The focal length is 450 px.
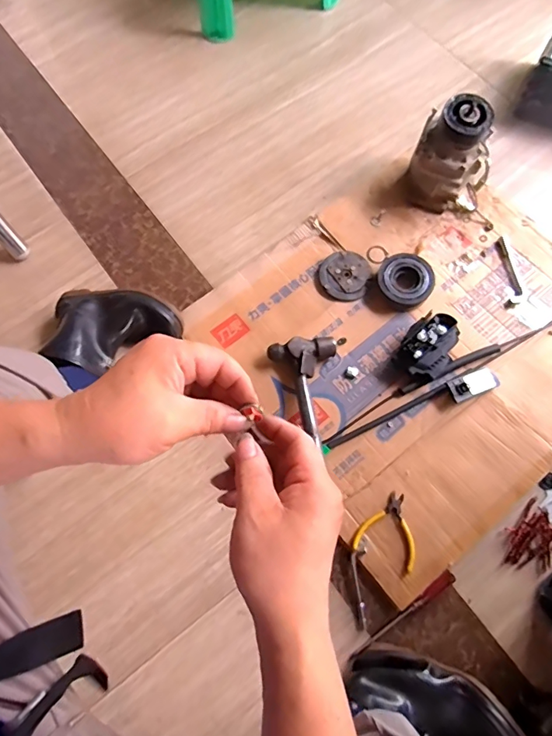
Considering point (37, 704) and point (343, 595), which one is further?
point (343, 595)

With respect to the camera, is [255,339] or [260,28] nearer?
[255,339]

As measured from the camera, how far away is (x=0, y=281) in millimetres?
919

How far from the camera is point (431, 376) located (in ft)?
2.523

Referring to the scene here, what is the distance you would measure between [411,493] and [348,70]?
39.21 inches

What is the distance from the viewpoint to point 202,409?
11.69 inches

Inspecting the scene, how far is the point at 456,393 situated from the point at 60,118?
3.564ft

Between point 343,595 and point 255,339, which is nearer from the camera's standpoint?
point 343,595

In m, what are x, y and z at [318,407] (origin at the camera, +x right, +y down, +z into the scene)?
(0.077, 0.071, 0.799)

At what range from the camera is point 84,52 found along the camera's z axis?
1.126m

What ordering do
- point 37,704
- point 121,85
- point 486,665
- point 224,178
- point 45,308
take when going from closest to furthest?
point 37,704 < point 486,665 < point 45,308 < point 224,178 < point 121,85

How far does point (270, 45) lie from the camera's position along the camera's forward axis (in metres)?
1.119

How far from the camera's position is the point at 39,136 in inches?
41.18

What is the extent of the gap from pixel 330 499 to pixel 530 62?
4.137ft

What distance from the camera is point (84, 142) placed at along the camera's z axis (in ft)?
3.407

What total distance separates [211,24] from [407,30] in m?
0.493

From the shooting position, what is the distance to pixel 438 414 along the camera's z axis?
0.776 metres

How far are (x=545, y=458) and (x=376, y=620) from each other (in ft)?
1.238

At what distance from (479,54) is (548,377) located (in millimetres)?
833

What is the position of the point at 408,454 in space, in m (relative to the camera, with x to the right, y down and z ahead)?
(0.227, 0.148, 0.762)

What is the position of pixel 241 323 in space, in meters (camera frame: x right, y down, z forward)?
(-0.066, -0.084, 0.850)

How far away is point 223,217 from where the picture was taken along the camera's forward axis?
0.951m

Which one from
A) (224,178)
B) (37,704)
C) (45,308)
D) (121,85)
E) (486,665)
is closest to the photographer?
(37,704)
